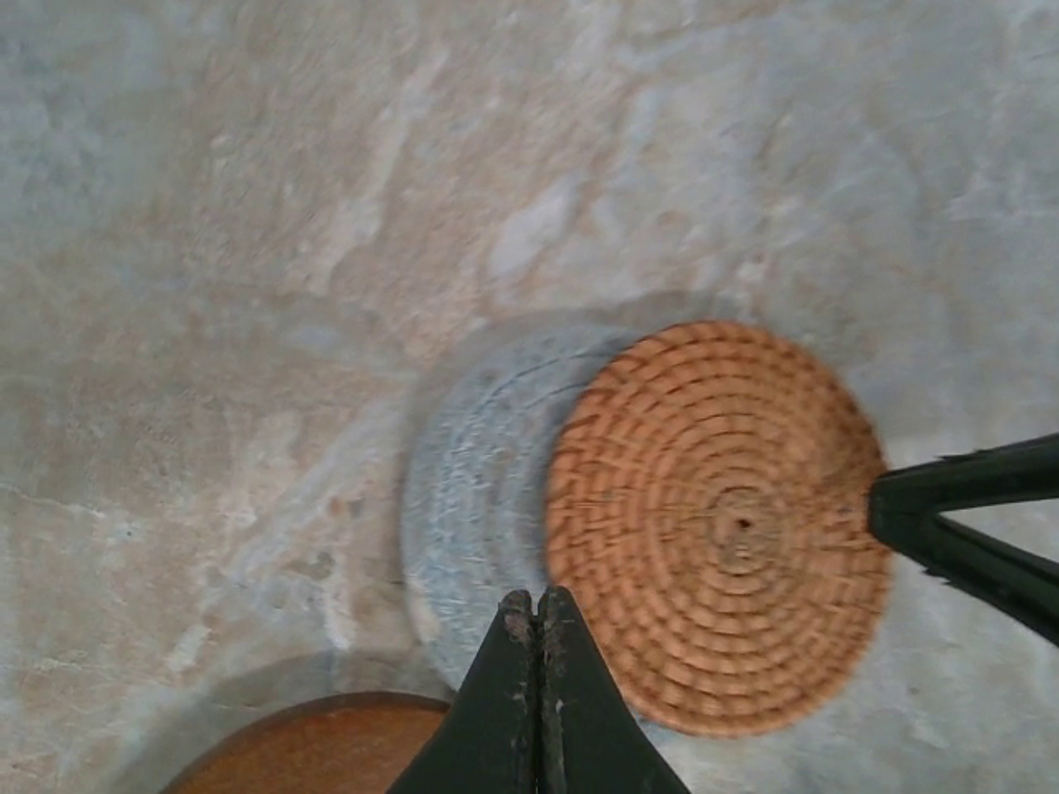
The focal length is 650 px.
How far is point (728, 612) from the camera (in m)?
0.164
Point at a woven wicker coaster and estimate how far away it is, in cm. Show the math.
Position in the image: (715, 463)
Edges: (718, 323), (718, 735)
Size in the image = 735 − 323 = 412 px
Actual size ≈ 10.5 cm
Distance from the camera = focal length × actual size ÷ size in the image = 650 × 10.5 ÷ 412 = 16.6 cm
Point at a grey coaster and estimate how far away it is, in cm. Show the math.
Position in the image: (472, 511)
Edges: (427, 654), (551, 330)
Size in the image = √((551 − 427)² + (654 − 330)²) = 347 px
Actual size ≈ 8.6 cm
Distance from the camera = focal length × actual size ÷ size in the image = 650 × 8.6 ÷ 347 = 16.1 cm
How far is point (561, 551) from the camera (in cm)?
15.3
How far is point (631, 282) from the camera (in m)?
0.183
